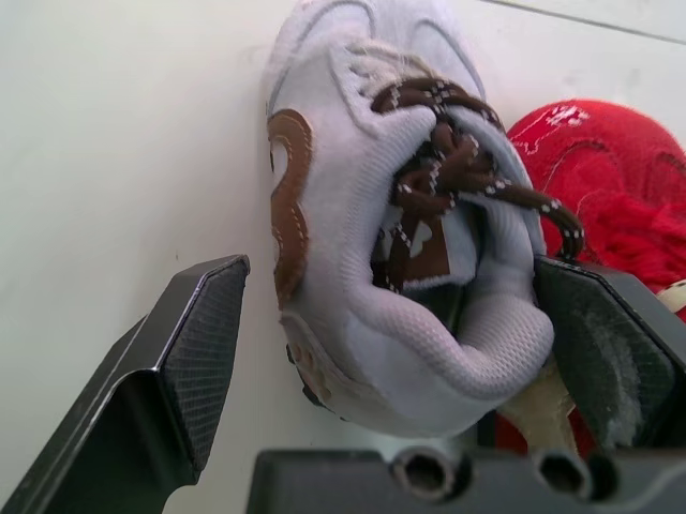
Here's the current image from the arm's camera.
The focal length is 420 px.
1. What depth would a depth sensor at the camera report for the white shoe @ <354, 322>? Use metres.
0.075
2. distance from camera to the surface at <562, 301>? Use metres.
0.083
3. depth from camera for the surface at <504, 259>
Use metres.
0.090
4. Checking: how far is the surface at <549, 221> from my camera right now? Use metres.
0.096
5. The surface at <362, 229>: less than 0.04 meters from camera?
no
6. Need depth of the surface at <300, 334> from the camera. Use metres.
0.089
